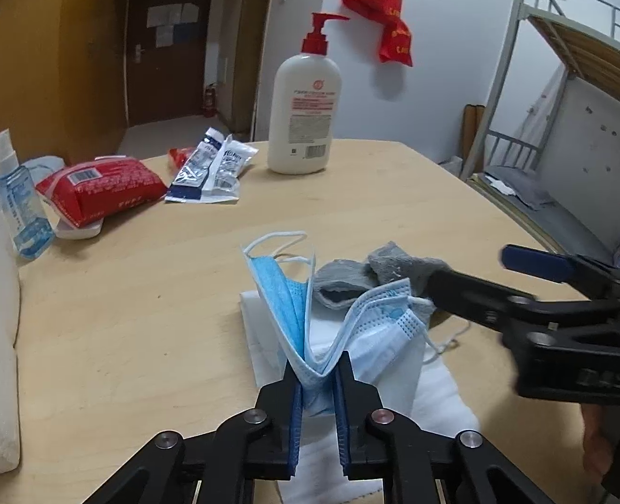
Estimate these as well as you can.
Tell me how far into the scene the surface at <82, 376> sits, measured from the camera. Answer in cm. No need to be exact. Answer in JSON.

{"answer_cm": 12}

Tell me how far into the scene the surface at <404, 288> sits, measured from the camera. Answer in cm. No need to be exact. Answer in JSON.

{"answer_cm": 15}

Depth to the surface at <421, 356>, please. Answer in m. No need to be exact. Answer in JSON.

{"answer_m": 0.15}

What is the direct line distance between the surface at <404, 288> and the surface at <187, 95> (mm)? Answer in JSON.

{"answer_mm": 4034}

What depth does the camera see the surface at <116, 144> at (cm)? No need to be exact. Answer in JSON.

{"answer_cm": 225}

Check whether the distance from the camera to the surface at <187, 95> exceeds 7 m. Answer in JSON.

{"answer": false}

